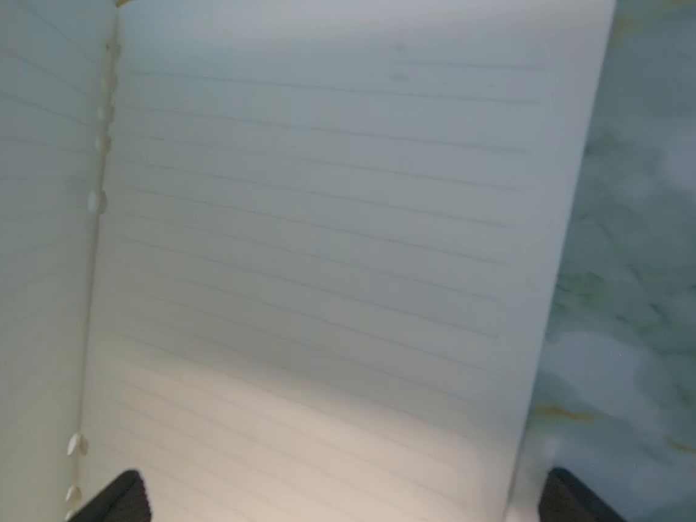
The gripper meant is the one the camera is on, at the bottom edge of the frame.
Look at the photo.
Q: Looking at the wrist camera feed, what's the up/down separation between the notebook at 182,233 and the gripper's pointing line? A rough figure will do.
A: up: 4 cm
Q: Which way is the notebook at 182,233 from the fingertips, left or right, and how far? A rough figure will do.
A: left: 5 cm
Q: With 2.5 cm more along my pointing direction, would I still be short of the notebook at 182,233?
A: yes
